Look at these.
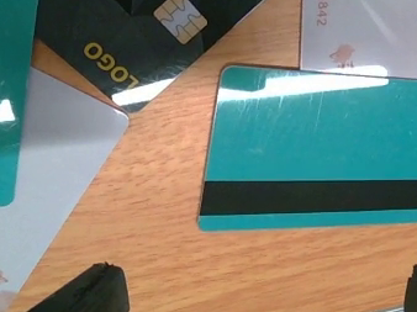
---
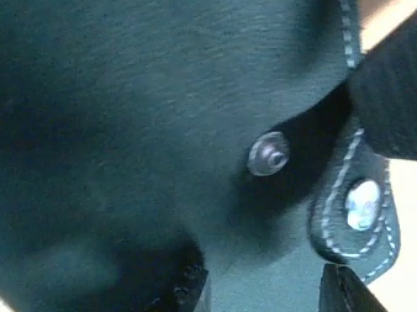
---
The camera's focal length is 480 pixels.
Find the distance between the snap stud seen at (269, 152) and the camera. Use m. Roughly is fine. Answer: 0.10 m
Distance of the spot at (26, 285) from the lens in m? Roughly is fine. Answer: 0.09 m
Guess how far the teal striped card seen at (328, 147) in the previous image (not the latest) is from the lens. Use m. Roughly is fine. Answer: 0.14 m
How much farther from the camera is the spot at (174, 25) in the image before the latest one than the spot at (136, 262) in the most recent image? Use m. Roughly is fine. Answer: 0.02 m
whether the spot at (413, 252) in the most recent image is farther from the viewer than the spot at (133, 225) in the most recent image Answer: yep
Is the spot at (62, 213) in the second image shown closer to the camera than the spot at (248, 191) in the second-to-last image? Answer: yep
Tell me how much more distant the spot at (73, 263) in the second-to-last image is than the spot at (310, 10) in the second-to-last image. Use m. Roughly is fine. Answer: 0.03 m
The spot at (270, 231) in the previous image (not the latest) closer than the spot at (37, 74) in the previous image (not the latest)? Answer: nope
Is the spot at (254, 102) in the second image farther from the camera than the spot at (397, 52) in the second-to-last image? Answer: nope
